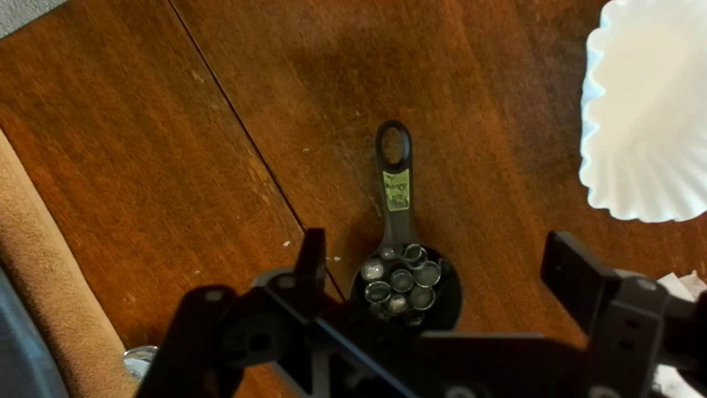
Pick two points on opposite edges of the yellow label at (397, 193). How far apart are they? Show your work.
True size ≈ 2.3 cm
Opposite edges: (396, 174), (399, 210)
Size in the image = √((399 − 396)² + (210 − 174)²) = 36 px
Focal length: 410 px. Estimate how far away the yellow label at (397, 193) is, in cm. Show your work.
Depth = focal length × true size ÷ size in the image = 410 × 2.3 ÷ 36 = 26.2 cm
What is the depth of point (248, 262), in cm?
30.9
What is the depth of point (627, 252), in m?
0.329
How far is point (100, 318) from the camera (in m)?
0.311
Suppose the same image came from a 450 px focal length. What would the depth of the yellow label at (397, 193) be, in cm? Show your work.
Depth = focal length × true size ÷ size in the image = 450 × 2.3 ÷ 36 = 28.8 cm
